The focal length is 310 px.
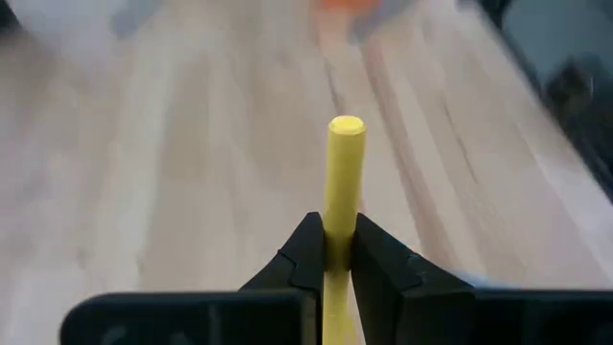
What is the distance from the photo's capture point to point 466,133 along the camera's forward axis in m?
0.33

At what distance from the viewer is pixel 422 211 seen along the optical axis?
0.28 meters

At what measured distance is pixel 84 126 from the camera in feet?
1.09

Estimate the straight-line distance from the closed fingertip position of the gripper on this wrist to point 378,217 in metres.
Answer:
0.18

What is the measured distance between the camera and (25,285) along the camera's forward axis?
9.69 inches

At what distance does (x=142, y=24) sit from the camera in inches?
16.82

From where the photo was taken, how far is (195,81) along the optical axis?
0.37m

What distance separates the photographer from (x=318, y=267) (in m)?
0.07

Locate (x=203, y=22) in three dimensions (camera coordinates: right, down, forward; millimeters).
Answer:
(-147, -213, 430)

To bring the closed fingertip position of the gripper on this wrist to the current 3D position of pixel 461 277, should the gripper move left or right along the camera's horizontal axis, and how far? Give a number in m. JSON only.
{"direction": "right", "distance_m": 0.113}

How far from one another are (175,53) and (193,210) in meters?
0.23

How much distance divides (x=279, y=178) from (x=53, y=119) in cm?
26.4

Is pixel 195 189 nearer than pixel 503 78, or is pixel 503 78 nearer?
pixel 195 189

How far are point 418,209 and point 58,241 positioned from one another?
317 mm

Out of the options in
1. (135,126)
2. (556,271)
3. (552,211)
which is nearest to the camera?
(556,271)

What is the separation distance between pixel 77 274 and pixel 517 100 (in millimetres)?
472

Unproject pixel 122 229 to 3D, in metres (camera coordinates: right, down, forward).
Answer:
(-0.164, 0.048, 0.271)

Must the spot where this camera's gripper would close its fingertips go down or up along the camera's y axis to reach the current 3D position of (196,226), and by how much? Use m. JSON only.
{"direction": "down", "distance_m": 0.026}

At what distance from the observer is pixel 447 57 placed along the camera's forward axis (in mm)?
392

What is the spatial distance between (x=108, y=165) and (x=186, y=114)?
0.09m

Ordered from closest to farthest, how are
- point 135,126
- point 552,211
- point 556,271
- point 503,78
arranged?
point 556,271 → point 552,211 → point 135,126 → point 503,78

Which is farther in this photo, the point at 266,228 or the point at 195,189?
the point at 195,189

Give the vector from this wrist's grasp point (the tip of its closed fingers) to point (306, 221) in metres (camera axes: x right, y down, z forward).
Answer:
(-0.011, -0.004, -0.011)

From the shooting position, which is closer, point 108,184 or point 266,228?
point 266,228

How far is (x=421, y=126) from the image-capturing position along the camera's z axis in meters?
0.33

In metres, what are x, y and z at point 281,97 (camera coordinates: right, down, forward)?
(-0.032, -0.089, 0.355)

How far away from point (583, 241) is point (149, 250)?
14.65 inches
